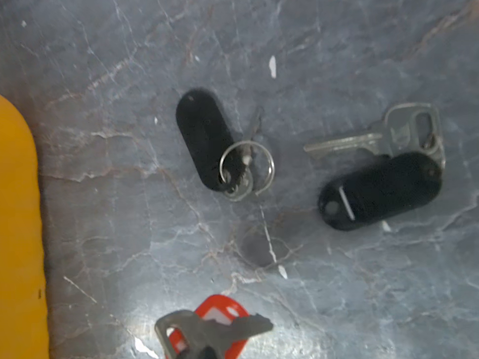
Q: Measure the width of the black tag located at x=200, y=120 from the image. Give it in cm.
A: Roughly 2.2cm.
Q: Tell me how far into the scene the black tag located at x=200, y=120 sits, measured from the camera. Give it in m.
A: Estimated at 0.162m.
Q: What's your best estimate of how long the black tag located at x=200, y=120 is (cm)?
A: It's 4.9cm long.
